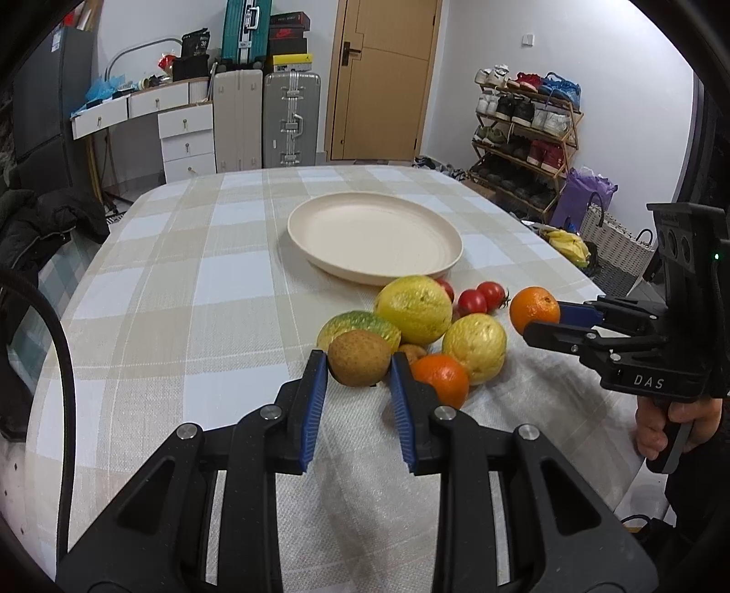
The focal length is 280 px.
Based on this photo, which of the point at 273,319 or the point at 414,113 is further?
the point at 414,113

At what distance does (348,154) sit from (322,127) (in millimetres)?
427

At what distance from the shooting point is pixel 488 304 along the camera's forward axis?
0.941ft

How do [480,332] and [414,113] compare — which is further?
[414,113]

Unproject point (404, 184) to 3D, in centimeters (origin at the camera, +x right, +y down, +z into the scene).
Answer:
(11.0, -24.1, 63.3)

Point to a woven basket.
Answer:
(616, 247)

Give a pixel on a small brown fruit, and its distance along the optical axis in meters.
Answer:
(360,354), 0.118 meters

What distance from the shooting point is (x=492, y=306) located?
0.288 meters

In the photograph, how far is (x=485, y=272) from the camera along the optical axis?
0.372 m

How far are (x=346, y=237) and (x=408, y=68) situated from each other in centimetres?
299.0

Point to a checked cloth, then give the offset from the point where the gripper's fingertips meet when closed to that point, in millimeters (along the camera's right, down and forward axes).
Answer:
(182, 297), offset (-198, -22, 142)

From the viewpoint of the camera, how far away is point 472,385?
20.4cm

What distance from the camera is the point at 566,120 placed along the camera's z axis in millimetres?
1168

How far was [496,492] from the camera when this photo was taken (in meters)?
0.122

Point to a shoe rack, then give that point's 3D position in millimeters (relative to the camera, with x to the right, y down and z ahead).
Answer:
[525, 137], at (1236, -1098, 1586)

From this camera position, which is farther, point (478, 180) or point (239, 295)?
point (478, 180)

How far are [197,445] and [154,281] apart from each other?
31.6 cm

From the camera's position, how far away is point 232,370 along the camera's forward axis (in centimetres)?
21.5

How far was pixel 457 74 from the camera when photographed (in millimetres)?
2176

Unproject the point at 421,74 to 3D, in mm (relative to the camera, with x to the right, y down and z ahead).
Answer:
(699, -2320, 2373)

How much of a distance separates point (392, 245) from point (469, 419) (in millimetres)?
332
